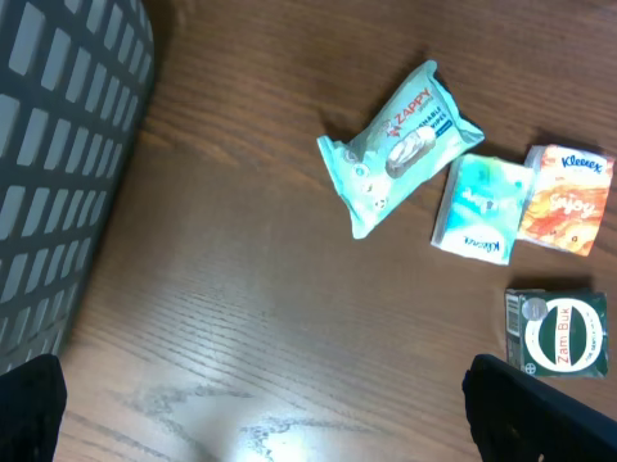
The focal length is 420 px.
Input: Should you shift left or right to be lined up with the orange tissue pack at [572, 185]?
Output: right
Input: Should you shift left or right to be lined up with the teal wipes pack at [418, 135]?
Output: right
Input: How much more forward travel do the fingers need to be level with the teal wipes pack at [418, 135]?
Output: 22.6 cm
Input: For alignment with the teal wipes pack at [418, 135], how much vertical motion in the tool frame does the gripper need?
Output: 0.3 cm up
